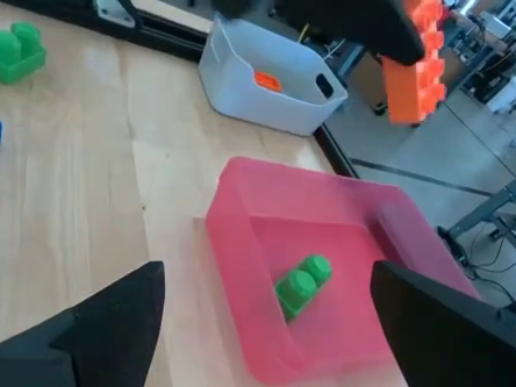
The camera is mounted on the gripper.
[request] how far ahead of the gripper tips is the green brick located at (12,57) along its axis
I need it in cm. Tell me briefly.
[reply] 26.5 centimeters along the approach axis.
[request] How far in front of the end effector tip, along its axis, is the pink tray located at (288,214) (cm)? Tell me briefly.
[reply] Around 27.7 centimeters forward.
[request] how do i move the hand so it points straight at the green brick located at (12,57), left/right and up/down
I need it in cm. Reply in plain English.
[reply] Needs 20.7 centimeters to the left and 6.7 centimeters up to point at the green brick located at (12,57).
[request] Would a move to the left bring the gripper in line with the pink tray located at (288,214)? (yes/no)
[reply] no
